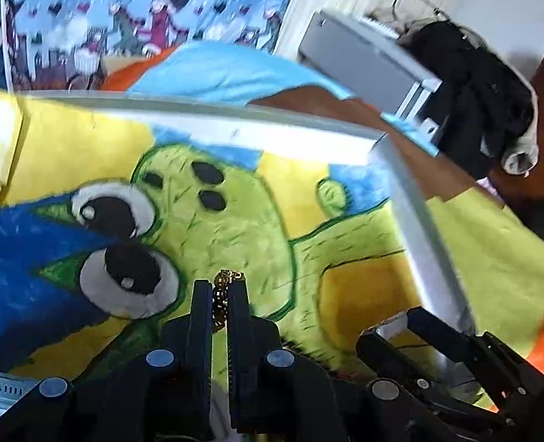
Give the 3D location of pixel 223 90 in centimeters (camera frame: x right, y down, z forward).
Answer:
(-4.7, -13.3, 33.2)

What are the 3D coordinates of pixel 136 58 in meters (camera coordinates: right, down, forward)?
(-0.283, -0.351, 0.637)

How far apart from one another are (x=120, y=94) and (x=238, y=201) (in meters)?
0.106

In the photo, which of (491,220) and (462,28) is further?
(462,28)

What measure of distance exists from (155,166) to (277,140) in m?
0.101

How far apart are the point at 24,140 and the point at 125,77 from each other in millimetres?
294

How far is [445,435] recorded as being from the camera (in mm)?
59

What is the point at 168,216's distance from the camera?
0.199m

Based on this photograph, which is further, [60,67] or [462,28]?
[462,28]

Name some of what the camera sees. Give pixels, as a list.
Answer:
- gold chain (219, 298)

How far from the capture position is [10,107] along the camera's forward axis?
5.55 inches

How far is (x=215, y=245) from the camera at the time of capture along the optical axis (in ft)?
0.673

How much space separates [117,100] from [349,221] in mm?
194

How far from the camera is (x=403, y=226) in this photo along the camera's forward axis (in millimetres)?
298

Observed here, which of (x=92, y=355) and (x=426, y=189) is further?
(x=426, y=189)

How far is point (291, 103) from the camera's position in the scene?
12.87 inches

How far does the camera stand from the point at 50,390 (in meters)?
0.058

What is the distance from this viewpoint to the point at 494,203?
0.444 m
